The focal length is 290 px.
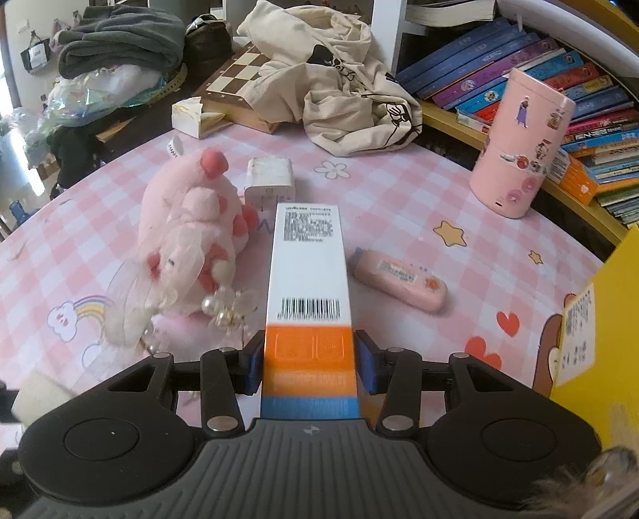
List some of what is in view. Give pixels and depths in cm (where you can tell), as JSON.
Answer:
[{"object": "tall pink tin", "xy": [519, 148], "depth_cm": 23.2}, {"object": "yellow container", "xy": [607, 311]}, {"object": "pink tube", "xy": [399, 282], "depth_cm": 20.0}, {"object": "white plug adapter", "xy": [270, 180], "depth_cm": 25.0}, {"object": "cube", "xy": [36, 395]}, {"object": "pink plush", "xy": [188, 232], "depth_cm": 16.0}]

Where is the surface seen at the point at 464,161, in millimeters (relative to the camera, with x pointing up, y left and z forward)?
(152, -227, 373)

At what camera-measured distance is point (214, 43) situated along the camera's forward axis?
36.6cm

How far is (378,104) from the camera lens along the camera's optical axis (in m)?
0.343

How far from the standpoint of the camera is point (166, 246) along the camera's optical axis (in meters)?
0.160

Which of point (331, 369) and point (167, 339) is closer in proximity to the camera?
point (331, 369)

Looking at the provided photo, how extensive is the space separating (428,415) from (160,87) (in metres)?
0.530

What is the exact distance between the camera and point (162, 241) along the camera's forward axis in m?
0.161

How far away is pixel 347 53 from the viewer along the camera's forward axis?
0.990ft

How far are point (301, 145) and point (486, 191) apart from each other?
229mm

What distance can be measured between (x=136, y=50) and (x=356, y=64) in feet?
1.074

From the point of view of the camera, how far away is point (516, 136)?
0.228 metres

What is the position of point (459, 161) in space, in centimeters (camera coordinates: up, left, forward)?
(15.2, -22.0, 37.5)

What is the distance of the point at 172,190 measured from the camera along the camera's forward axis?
0.169m

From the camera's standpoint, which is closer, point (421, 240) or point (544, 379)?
point (544, 379)

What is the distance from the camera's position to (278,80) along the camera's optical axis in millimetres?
291

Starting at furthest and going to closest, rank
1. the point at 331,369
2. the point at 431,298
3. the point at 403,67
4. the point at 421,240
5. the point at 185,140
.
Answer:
the point at 403,67 → the point at 185,140 → the point at 421,240 → the point at 431,298 → the point at 331,369

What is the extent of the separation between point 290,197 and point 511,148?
23.6 centimetres
